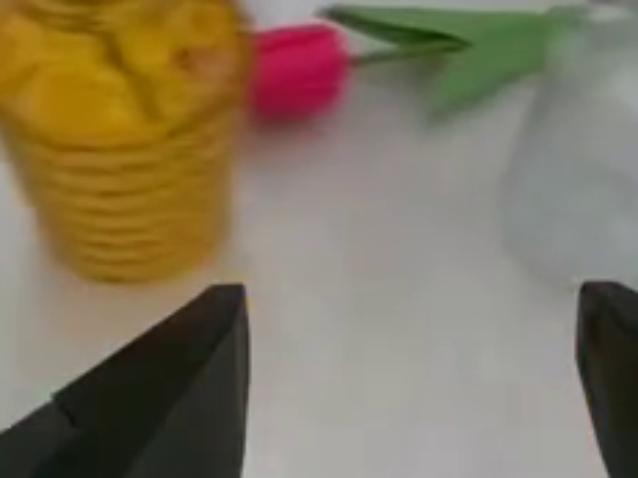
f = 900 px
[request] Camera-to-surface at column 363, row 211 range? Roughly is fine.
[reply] 298 millimetres.
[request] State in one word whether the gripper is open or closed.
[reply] Open
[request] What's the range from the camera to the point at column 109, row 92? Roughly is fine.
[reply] 212 millimetres.
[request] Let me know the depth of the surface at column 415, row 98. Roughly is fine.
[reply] 327 millimetres.
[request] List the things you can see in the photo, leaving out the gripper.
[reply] Yellow ribbed container, pinkish-red tulip with green leaves, whitish translucent object
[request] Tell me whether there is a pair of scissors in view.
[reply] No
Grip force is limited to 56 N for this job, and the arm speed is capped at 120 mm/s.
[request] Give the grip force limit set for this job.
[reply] 56 N
